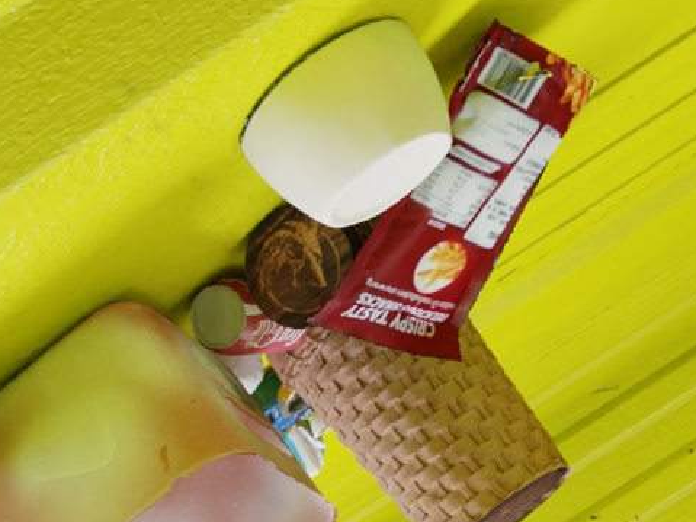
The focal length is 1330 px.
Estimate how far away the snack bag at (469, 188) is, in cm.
82.7
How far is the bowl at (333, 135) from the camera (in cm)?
73.9
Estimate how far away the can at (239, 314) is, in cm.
94.2
